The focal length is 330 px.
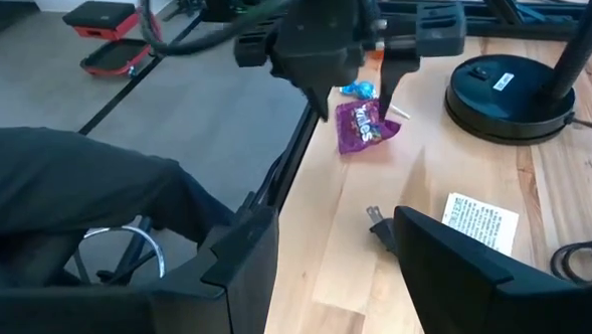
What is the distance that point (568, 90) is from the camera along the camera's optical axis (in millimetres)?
306

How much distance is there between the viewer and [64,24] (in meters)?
2.697

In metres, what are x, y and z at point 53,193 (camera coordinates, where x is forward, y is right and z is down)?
(0.560, -0.406, 0.045)

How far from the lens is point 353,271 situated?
264 millimetres

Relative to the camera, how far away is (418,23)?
0.218m

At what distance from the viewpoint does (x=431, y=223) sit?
88 mm

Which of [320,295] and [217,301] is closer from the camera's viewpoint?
[217,301]

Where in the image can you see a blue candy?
[359,88]

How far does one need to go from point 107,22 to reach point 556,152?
7.188ft

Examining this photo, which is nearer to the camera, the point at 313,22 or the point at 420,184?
the point at 313,22

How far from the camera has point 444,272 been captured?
72mm

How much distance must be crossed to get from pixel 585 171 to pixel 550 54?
0.202 metres

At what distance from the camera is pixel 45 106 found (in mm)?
1973

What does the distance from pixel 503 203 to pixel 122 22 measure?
219.0 centimetres

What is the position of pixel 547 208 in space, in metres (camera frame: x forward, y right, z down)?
(0.276, 0.222, 0.037)

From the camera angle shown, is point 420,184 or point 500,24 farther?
point 500,24

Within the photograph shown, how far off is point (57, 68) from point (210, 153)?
4.980 ft

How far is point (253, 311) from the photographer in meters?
0.077
